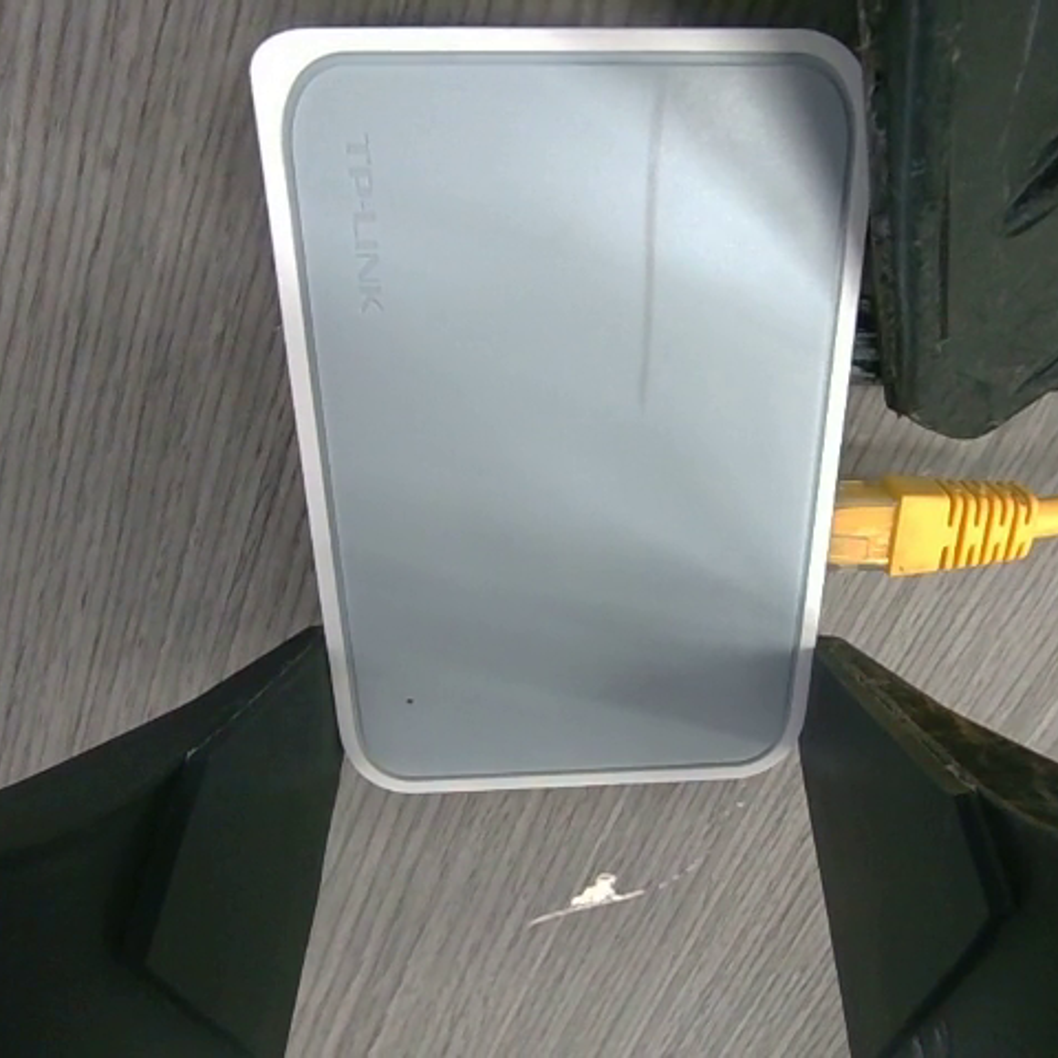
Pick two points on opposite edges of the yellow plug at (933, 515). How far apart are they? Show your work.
Physical span ≈ 1.4 cm
Edges: (933, 479), (933, 571)
Apparent span = 571 - 479 = 92 px
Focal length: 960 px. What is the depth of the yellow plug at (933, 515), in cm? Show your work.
Depth = focal length · physical span / apparent span = 960 · 1.4 / 92 = 14.6 cm
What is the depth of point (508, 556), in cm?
12.8
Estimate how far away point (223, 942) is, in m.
0.097
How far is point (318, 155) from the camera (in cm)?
10.6
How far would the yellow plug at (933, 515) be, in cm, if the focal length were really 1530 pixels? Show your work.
Depth = focal length · physical span / apparent span = 1530 · 1.4 / 92 = 23.3 cm
